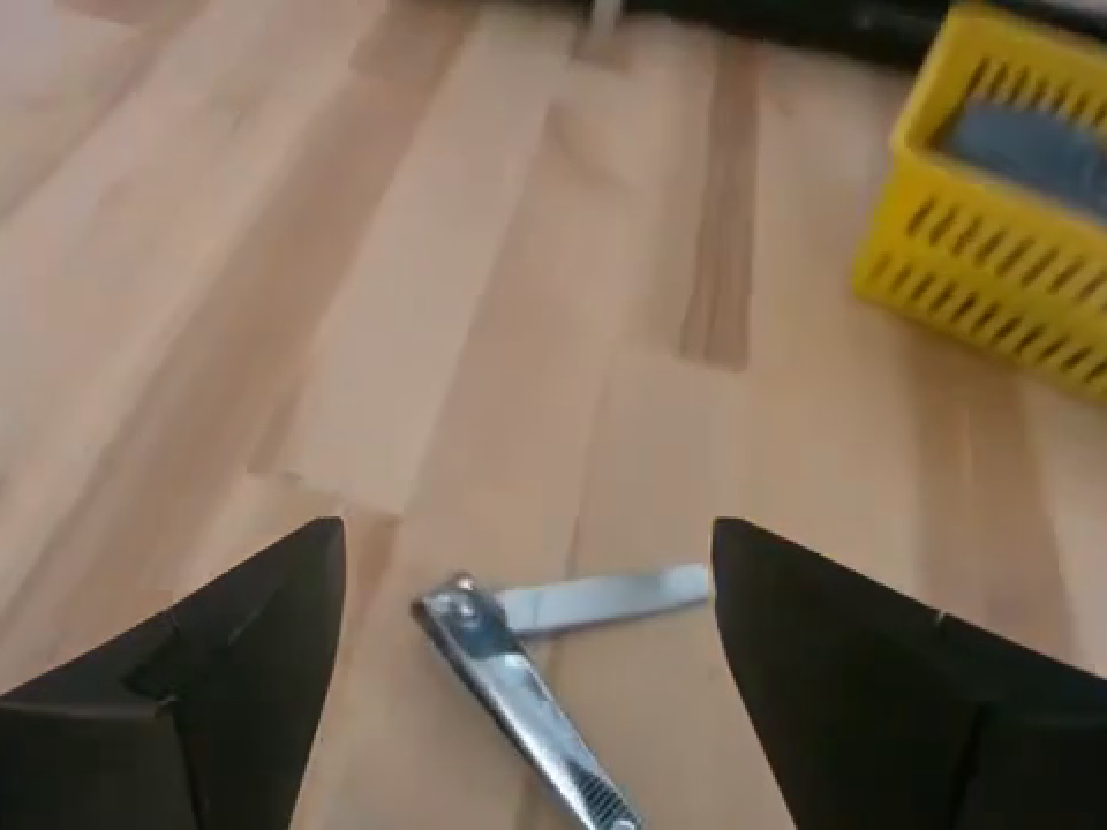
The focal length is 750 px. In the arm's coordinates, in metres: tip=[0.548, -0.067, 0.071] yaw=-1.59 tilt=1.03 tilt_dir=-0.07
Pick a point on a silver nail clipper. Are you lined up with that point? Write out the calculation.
Silver nail clipper: pixel (476, 621)
Where the gripper would land if it went straight down: (491, 707)
Offset right in the picture ≈ -0.003 m
Offset up in the picture ≈ 0.019 m
Picture right, in the arm's axes = (cos(yaw), sin(yaw)) = (cos(-1.59), sin(-1.59)) = (-0.019, -1.000)
Picture up, in the arm's axes = (-sin(yaw), cos(yaw)) = (1.000, -0.019)
Move = offset right * picture right + offset up * picture up = -0.003 * (-0.019, -1.000) + 0.019 * (1.000, -0.019) = (0.019, 0.003) m
Goal = tip + move = (0.548, -0.067) + (0.019, 0.003) = (0.567, -0.064) m
Distance to move = sqrt(0.019^2 + 0.003^2) = 0.019 m
Lined up (within 0.02 m)? 0.019 < 0.02, so yes
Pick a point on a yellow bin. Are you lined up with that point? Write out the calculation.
Yellow bin: pixel (988, 263)
Where the gripper would land if it went straight down: (491, 707)
Offset right in the picture ≈ 0.153 m
Offset up in the picture ≈ 0.128 m
Picture right, in the arm's axes = (cos(yaw), sin(yaw)) = (cos(-1.59), sin(-1.59)) = (-0.019, -1.000)
Picture up, in the arm's axes = (-sin(yaw), cos(yaw)) = (1.000, -0.019)
Move = offset right * picture right + offset up * picture up = 0.153 * (-0.019, -1.000) + 0.128 * (1.000, -0.019) = (0.125, -0.155) m
Goal = tip + move = (0.548, -0.067) + (0.125, -0.155) = (0.673, -0.222) m
Distance to move = sqrt(0.125^2 + (-0.155)^2) = 0.199 m
Lined up (within 0.02 m)? 0.199 >= 0.02, so no
